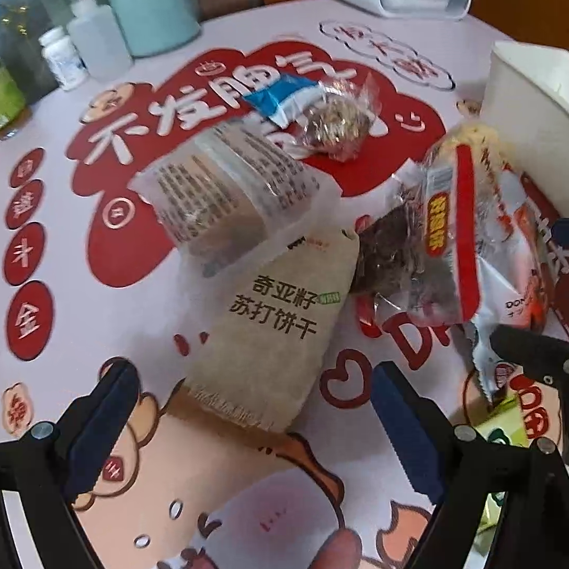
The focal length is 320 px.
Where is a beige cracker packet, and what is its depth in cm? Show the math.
Location: (257, 368)
Edges: (234, 296), (327, 345)
Apparent size = √((327 − 234)² + (345 − 296)²) = 105 px
Actual size ≈ 5.4 cm
Distance from the camera = focal length × actual size / apparent size = 320 × 5.4 / 105 = 16.5 cm
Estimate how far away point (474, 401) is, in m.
0.135
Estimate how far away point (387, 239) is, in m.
0.154
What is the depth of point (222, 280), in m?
0.168
